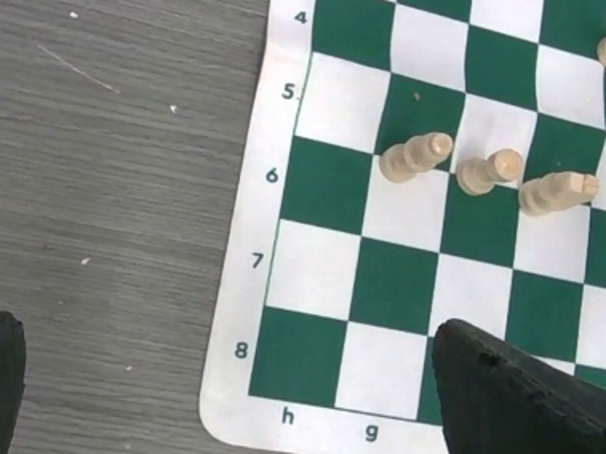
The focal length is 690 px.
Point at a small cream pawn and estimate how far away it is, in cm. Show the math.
Location: (494, 168)
Endpoints: (459, 182), (522, 163)
Span in the image = √((522 - 459)² + (182 - 163)²) = 66 px
Real span ≈ 2.9 cm
Distance = focal length × real span / span in the image = 690 × 2.9 / 66 = 30.3 cm
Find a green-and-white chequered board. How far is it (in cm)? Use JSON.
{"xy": [443, 19], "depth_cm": 31.7}
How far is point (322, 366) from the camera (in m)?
0.29
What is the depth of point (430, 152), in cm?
27.0
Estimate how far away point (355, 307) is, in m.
0.29
